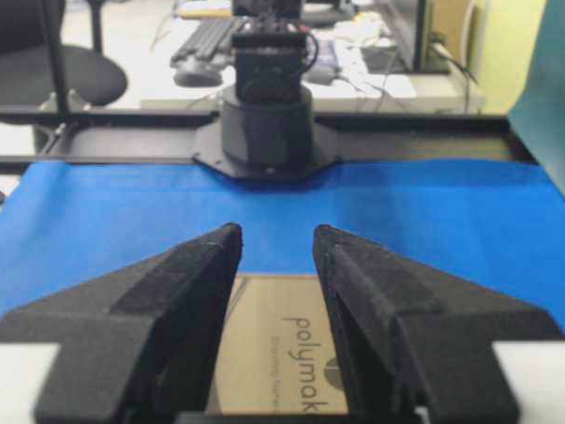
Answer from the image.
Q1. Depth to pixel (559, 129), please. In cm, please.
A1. 74.4 centimetres

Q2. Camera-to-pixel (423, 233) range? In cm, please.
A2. 67.5 centimetres

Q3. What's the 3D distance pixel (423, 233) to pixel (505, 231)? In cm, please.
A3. 9.4 centimetres

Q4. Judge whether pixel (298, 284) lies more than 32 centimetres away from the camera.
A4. yes

